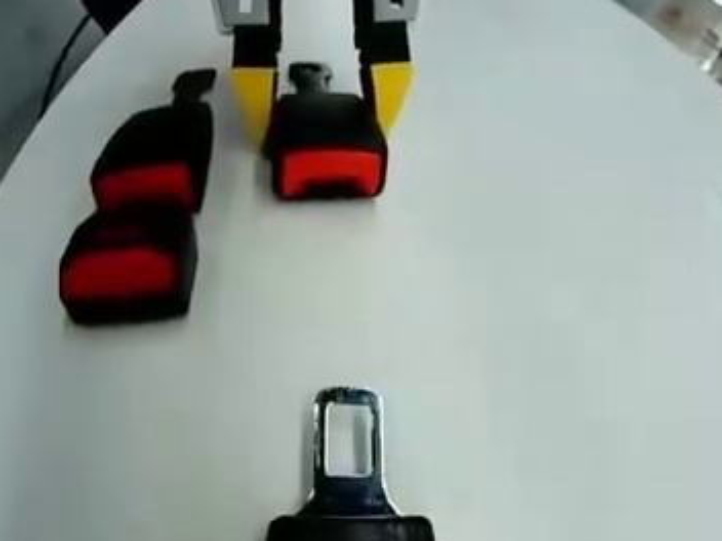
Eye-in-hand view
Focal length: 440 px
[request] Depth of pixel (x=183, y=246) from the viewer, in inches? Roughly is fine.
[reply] About 6 in
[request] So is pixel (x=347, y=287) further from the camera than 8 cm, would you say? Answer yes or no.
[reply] Yes
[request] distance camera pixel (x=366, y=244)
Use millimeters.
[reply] About 205 mm
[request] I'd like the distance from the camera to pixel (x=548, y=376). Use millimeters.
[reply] About 177 mm
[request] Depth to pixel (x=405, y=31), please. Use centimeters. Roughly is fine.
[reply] About 21 cm
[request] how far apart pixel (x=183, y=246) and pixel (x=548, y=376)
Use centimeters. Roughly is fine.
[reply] About 16 cm
